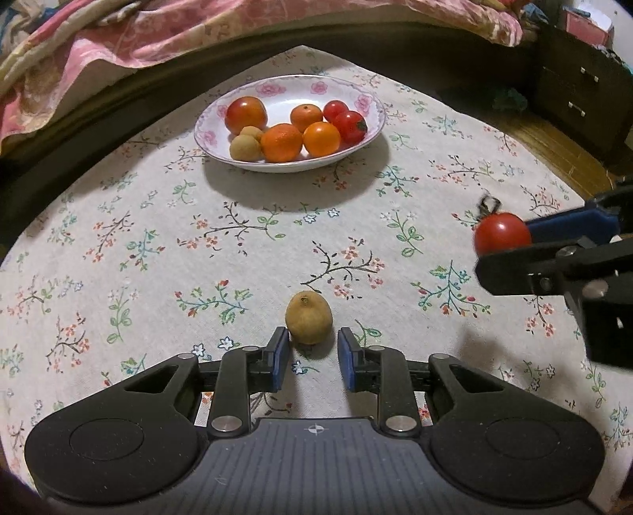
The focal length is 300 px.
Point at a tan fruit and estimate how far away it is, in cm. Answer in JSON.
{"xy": [309, 323], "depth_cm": 15.1}
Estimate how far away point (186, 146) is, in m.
0.281
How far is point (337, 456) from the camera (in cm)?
4.8
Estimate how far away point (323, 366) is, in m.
0.162
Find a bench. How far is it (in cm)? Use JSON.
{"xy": [158, 246], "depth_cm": 20.9}
